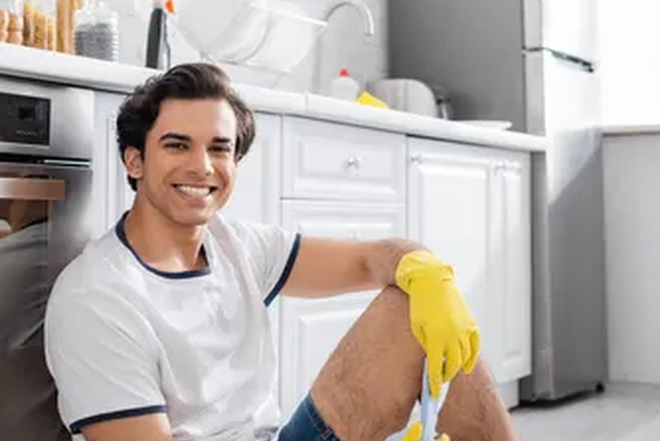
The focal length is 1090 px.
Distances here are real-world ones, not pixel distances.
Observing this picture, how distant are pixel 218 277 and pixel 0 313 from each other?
0.35 metres

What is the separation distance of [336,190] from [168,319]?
1.09 metres

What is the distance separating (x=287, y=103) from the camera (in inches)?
89.1

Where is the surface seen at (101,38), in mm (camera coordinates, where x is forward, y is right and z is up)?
(2190, -457, 364)

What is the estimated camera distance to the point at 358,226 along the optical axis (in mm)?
2599

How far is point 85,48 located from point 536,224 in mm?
1853

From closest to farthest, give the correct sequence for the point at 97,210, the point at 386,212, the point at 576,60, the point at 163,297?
the point at 163,297 < the point at 97,210 < the point at 386,212 < the point at 576,60

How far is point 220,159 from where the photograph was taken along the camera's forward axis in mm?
1539

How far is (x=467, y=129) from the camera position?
120 inches

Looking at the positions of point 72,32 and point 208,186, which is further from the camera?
point 72,32

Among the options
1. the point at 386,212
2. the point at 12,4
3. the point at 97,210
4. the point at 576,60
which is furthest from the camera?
the point at 576,60

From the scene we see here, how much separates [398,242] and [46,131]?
1.89 feet

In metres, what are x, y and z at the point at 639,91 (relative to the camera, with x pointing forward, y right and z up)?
(4.18, 1.20, 0.50)

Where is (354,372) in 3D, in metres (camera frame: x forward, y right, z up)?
(1.52, 0.03, -0.21)

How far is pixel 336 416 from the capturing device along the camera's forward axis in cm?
151

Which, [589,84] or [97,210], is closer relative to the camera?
[97,210]

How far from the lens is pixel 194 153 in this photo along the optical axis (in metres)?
1.51

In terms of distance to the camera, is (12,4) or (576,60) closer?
(12,4)

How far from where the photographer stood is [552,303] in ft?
11.7

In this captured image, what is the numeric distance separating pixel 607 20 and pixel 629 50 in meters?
0.14

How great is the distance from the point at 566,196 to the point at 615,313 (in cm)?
63

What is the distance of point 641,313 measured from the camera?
402 centimetres

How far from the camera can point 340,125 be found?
253 cm
